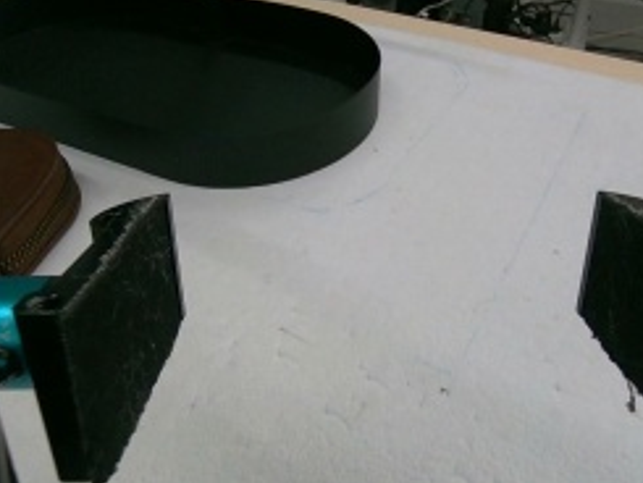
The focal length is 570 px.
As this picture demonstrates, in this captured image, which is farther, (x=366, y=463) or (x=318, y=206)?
(x=318, y=206)

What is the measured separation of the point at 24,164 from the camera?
0.838 ft

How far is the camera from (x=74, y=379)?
0.076m

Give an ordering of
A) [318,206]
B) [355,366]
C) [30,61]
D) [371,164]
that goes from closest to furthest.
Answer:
[355,366] → [318,206] → [371,164] → [30,61]

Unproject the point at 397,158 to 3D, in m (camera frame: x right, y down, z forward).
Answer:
(0.039, -0.042, 0.294)

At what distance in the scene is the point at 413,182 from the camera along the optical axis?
27.8 centimetres

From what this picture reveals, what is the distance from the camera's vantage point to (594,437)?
0.174 meters

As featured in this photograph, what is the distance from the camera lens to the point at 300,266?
0.238m

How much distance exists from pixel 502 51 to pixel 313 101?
0.146 m

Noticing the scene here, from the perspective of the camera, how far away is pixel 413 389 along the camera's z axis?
191 mm

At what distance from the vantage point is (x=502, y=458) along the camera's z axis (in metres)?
0.171

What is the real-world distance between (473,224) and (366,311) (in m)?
0.070

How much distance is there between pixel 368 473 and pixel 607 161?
0.204m

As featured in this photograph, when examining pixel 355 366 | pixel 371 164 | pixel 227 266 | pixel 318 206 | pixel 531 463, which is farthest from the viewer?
pixel 371 164

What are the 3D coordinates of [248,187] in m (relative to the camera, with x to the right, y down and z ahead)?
(-0.036, -0.026, 0.281)

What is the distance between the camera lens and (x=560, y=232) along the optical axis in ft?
0.805

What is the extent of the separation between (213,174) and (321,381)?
0.411 feet

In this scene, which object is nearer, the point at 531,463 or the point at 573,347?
the point at 531,463

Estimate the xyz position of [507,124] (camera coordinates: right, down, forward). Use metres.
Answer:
(0.103, -0.064, 0.313)

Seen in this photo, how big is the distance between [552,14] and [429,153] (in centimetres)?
184.3

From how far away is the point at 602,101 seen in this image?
327mm

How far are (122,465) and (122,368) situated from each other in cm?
10.6

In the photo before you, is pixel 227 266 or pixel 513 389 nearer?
pixel 513 389
